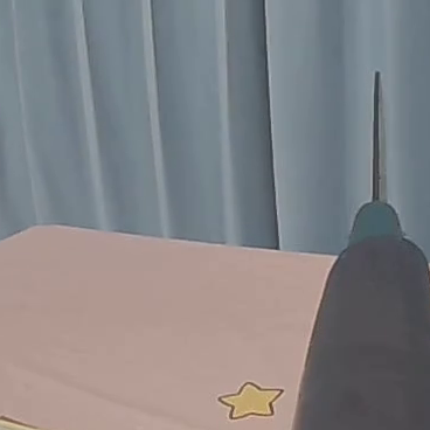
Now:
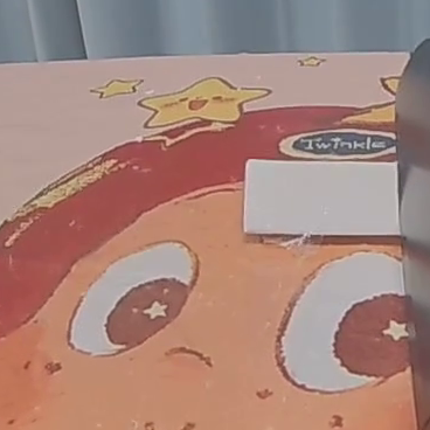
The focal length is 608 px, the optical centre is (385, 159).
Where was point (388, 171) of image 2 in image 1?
out of view
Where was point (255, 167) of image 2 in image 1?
out of view
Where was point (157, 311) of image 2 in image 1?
out of view
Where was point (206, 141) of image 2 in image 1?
out of view
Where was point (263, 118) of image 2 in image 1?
out of view
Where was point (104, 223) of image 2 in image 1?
out of view
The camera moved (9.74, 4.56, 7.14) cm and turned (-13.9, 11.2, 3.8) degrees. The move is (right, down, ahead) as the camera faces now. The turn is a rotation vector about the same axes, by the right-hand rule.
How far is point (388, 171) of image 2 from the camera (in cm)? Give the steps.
Same point in image 1: out of view, so can't triangulate
Estimated depth: about 22.9 cm
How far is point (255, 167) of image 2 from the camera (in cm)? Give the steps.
Same point in image 1: out of view, so can't triangulate
Estimated depth: about 22.9 cm
